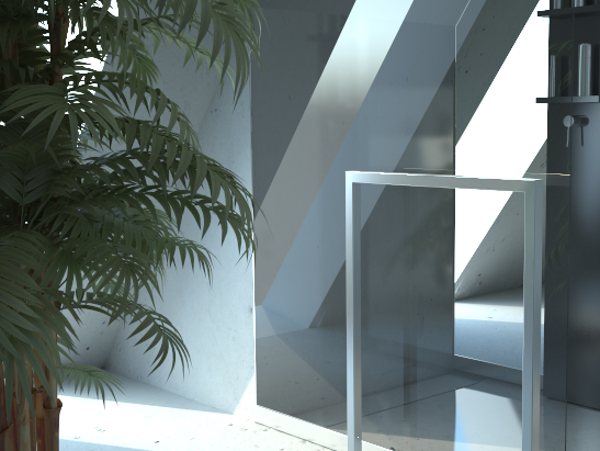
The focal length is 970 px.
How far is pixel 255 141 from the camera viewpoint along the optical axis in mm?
3147

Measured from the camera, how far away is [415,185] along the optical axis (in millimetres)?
2450

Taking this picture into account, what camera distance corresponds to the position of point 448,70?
8.21 feet

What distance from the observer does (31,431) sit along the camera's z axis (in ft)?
5.91

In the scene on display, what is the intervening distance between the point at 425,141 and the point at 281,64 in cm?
65

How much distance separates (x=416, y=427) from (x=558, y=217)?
77cm

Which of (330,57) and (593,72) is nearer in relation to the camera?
(330,57)

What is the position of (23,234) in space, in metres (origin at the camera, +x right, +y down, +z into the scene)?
(-0.43, 0.01, 1.52)

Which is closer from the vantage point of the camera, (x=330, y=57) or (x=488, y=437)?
(x=488, y=437)

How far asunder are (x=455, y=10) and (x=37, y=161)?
124 centimetres

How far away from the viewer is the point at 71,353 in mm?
3851

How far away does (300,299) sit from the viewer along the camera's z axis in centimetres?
303

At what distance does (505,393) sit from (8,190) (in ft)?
4.48

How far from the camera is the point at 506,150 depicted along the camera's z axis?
2378 millimetres

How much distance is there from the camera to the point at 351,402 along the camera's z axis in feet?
8.84

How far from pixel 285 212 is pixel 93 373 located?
1.04 metres

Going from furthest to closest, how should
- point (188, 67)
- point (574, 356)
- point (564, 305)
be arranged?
point (574, 356)
point (188, 67)
point (564, 305)

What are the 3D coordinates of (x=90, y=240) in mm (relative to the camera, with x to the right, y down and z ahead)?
(-334, 25, 1576)

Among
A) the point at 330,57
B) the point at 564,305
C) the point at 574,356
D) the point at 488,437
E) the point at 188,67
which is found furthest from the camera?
the point at 574,356

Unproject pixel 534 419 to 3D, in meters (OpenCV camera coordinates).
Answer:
(0.54, 0.45, 2.23)

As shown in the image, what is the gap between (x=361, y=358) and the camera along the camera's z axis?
284cm

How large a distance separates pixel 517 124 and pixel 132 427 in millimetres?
1671

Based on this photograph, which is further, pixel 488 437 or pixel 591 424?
pixel 591 424
